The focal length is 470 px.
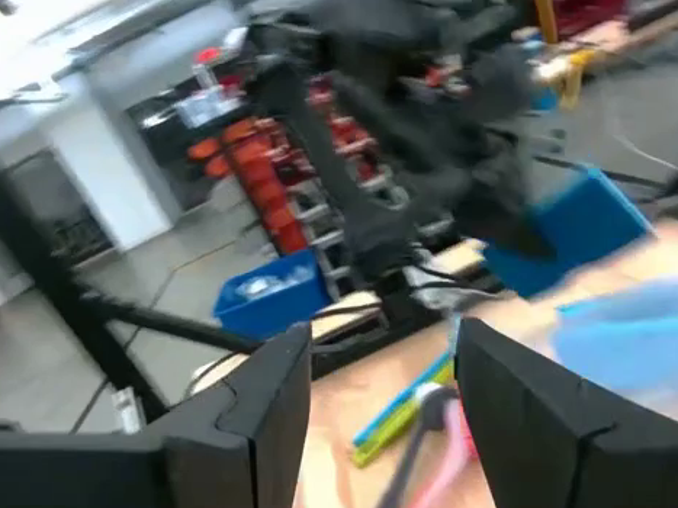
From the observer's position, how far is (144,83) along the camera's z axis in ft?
15.790

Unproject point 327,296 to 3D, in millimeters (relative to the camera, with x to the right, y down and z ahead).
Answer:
(-60, 215, 2344)

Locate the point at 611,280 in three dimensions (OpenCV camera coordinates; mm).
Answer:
(321, 32, 550)

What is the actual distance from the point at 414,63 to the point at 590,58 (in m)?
2.124

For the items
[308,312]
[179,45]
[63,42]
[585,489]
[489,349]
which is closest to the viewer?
[585,489]

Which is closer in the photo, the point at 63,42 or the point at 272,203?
the point at 272,203

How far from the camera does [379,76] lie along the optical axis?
0.323 meters

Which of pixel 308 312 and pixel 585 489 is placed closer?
pixel 585 489

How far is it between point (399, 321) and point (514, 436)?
0.552m

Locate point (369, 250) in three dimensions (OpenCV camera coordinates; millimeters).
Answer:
(37, -4, 570)

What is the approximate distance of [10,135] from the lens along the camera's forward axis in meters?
4.587

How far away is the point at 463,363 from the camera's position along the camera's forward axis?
0.098m

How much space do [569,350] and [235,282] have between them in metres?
2.321

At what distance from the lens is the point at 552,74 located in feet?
6.774

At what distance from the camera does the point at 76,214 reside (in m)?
4.951

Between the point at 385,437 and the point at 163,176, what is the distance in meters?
5.174

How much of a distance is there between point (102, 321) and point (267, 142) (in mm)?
1967

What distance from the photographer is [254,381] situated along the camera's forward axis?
73 mm

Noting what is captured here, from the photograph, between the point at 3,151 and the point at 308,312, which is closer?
the point at 308,312

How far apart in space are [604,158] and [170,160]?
4157 mm

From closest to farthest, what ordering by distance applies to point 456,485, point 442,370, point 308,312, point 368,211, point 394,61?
1. point 394,61
2. point 456,485
3. point 442,370
4. point 368,211
5. point 308,312

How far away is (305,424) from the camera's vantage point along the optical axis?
0.305 feet

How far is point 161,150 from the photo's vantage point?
5050 mm
